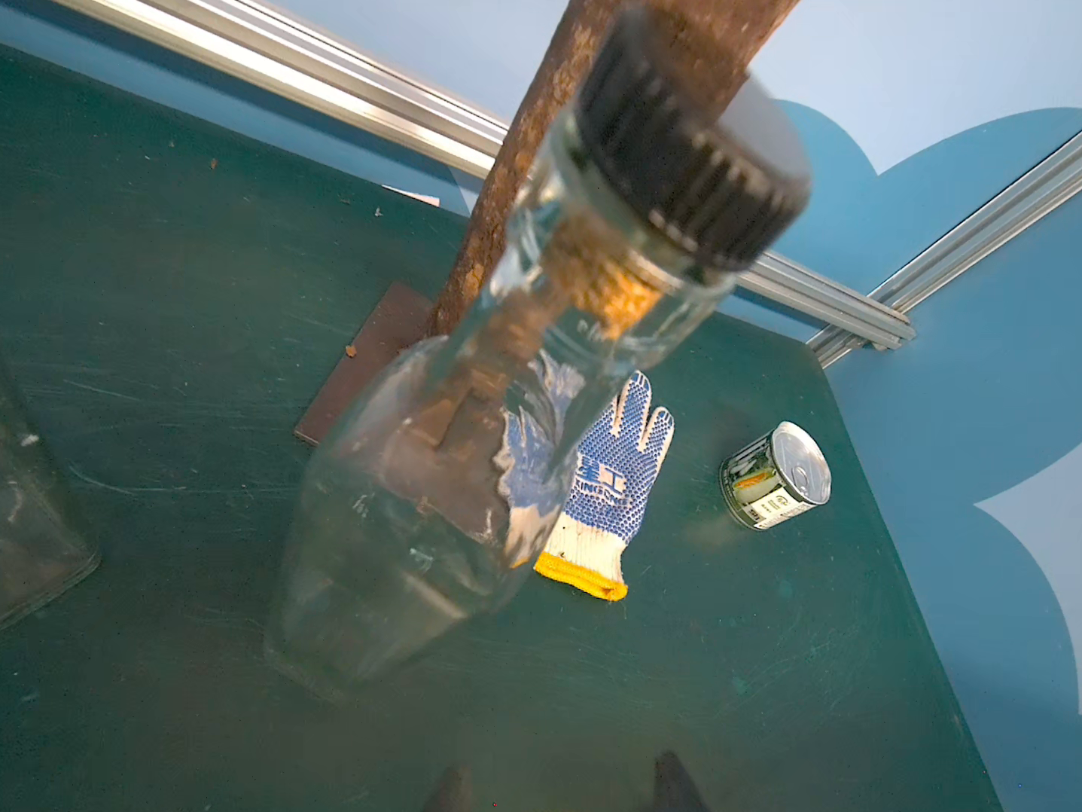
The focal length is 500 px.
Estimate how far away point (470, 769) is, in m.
0.265
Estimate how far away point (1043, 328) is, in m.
0.514
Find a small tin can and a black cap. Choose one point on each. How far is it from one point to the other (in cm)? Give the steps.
Small tin can: pixel (777, 472), depth ~ 41.5 cm
Black cap: pixel (652, 121), depth ~ 4.9 cm
Gap in the image plane ~ 17.2 cm
Depth gap = 41.5 - 4.9 = 36.6 cm
Straight-line distance = sqrt(gap in the image plane**2 + depth gap**2) = sqrt(17.2**2 + 36.6**2) = 40.4 cm
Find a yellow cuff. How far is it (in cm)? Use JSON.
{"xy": [556, 566], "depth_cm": 32.8}
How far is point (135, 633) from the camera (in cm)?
21.7
